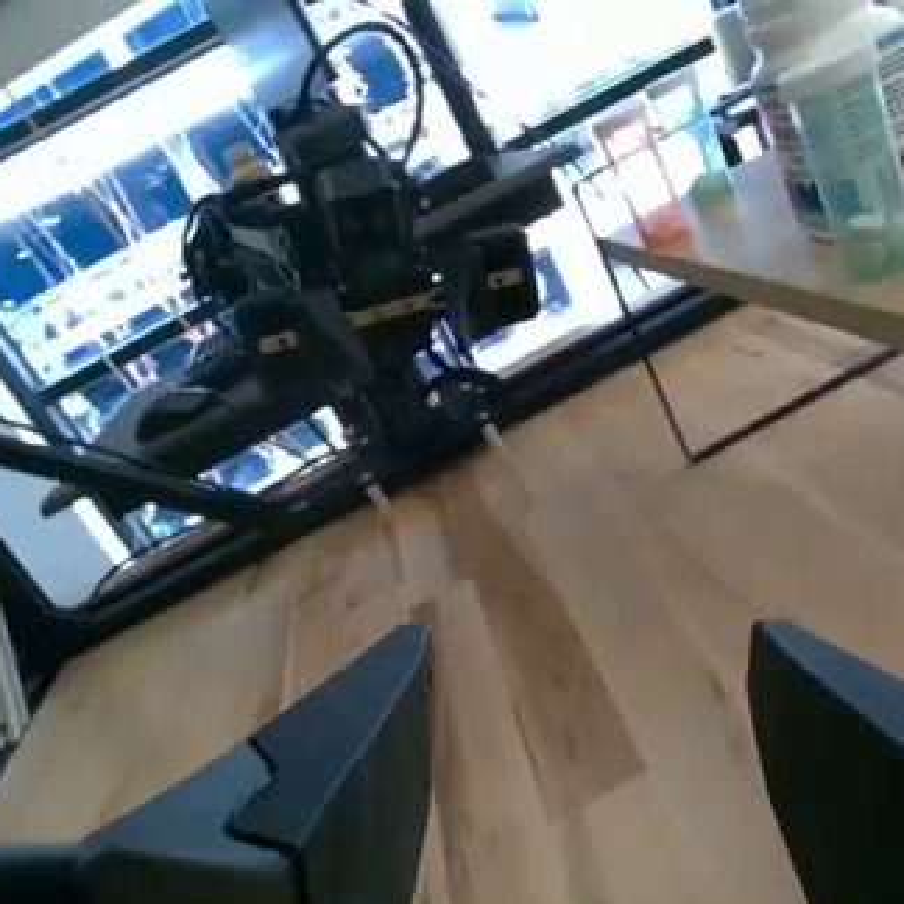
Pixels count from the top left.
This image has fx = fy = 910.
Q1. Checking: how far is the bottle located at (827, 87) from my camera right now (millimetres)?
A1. 268 millimetres from the camera.

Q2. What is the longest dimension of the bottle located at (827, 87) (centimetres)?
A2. Roughly 7.0 centimetres.

